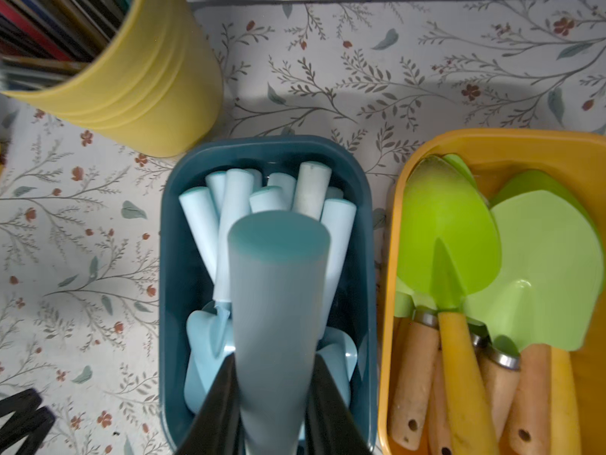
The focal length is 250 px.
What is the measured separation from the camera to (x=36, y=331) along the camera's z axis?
265 millimetres

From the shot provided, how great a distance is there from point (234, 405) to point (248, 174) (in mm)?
172

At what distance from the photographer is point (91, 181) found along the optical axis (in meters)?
0.27

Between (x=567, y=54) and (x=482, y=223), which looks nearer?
(x=482, y=223)

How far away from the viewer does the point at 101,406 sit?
0.855 ft

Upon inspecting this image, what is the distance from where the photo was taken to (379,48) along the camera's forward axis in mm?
265

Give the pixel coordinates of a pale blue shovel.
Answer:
[278,315]

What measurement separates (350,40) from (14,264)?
1.475ft

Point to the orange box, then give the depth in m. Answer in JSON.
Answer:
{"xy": [514, 137], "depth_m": 0.202}

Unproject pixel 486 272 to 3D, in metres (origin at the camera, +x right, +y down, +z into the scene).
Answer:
(0.135, 0.031, 0.206)

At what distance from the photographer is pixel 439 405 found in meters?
0.20

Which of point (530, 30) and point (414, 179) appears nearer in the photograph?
point (414, 179)

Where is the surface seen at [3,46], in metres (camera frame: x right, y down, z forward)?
(-0.160, -0.090, 0.118)

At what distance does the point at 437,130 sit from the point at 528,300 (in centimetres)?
15.2

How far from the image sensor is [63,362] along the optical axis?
0.863 ft

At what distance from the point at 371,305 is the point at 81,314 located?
310 millimetres

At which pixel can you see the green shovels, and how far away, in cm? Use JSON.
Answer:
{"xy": [545, 267], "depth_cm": 19.5}

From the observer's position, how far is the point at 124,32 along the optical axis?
10.7 cm

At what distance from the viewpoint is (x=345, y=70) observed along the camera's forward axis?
265 millimetres

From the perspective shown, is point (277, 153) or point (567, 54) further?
point (567, 54)
